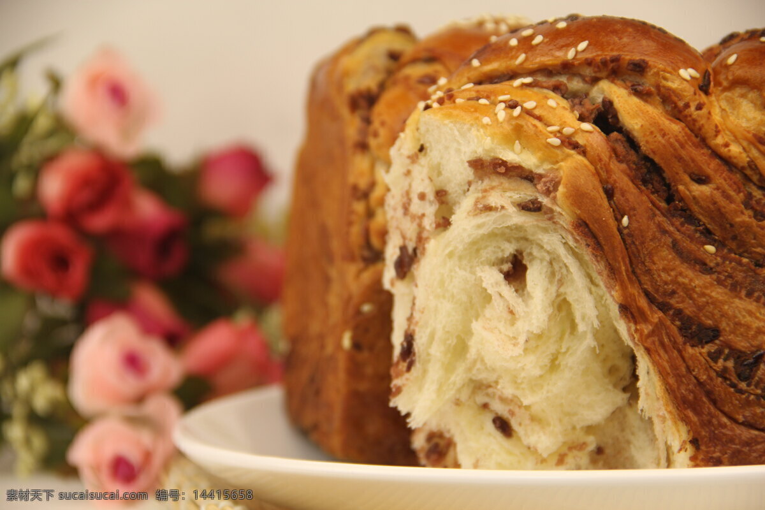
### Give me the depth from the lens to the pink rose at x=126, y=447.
393 mm.

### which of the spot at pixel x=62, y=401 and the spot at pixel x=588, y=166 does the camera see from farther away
The spot at pixel x=62, y=401.

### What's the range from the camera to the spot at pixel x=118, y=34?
553 mm.

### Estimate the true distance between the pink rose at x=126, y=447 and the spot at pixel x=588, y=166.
193 mm.

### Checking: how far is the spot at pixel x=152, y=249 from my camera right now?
459 mm.

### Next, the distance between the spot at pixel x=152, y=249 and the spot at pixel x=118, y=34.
144 mm.

